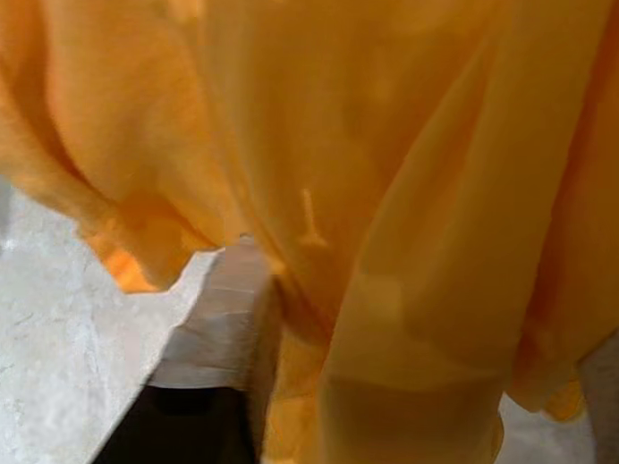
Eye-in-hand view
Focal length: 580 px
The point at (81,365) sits 46.7 centimetres from the camera.
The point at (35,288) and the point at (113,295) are 6.1 centimetres apart.
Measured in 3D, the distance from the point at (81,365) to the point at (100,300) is 5.2 centimetres.
